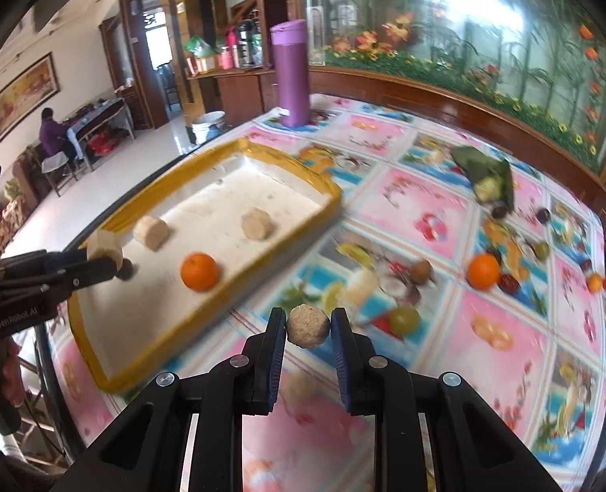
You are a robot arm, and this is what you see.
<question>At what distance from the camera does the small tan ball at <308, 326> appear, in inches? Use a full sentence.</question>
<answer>The small tan ball at <308, 326> has a depth from the camera of 4.5in.</answer>
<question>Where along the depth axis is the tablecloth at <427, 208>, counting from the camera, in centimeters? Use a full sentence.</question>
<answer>The z-distance from the camera to the tablecloth at <427, 208> is 27.2cm.</answer>
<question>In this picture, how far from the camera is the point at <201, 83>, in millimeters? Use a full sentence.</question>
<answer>From where the picture was taken, the point at <201, 83> is about 1613mm away.</answer>
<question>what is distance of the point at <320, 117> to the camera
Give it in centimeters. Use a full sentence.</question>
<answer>The point at <320, 117> has a depth from the camera of 47.6cm.</answer>
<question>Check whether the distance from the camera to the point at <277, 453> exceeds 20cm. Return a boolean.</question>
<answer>false</answer>
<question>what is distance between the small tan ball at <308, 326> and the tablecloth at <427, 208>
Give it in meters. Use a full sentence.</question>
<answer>The actual distance between the small tan ball at <308, 326> and the tablecloth at <427, 208> is close to 0.234m.</answer>
